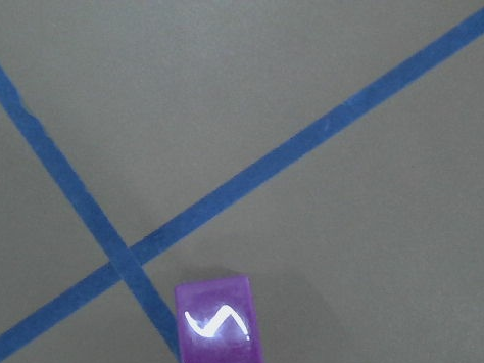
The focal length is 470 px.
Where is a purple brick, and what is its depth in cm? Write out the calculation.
Position in the image: (214, 311)
Endpoints: (181, 360), (260, 350)
Apparent span = √((260 − 181)² + (360 − 350)²) = 80 px
True span ≈ 3.1 cm
Distance from the camera = focal length × true span ÷ apparent span = 470 × 3.1 ÷ 80 = 18.2 cm
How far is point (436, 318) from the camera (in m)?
0.210
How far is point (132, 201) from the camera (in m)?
0.214
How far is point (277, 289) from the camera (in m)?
0.212
